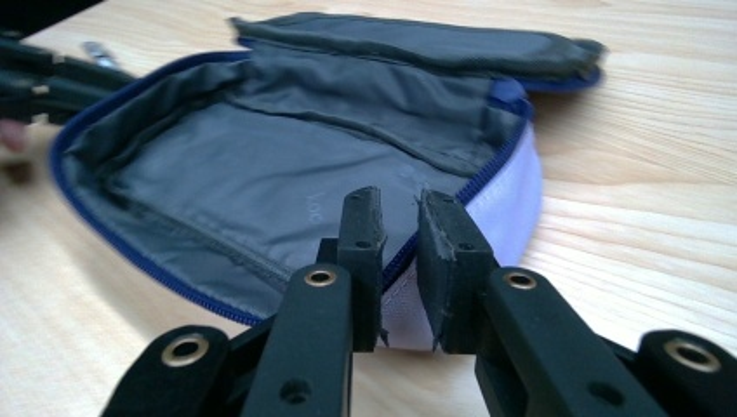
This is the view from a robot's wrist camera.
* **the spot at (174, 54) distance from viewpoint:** 30.2 cm
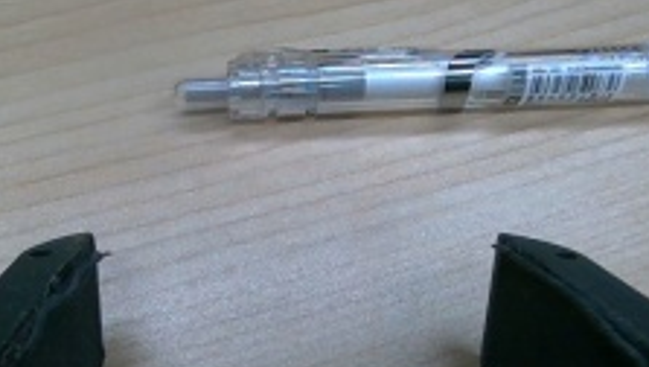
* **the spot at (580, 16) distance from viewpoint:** 16.3 cm
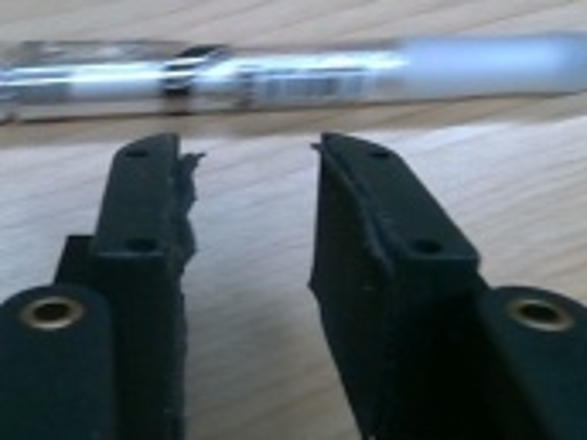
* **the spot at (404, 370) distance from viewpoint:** 7.9 cm
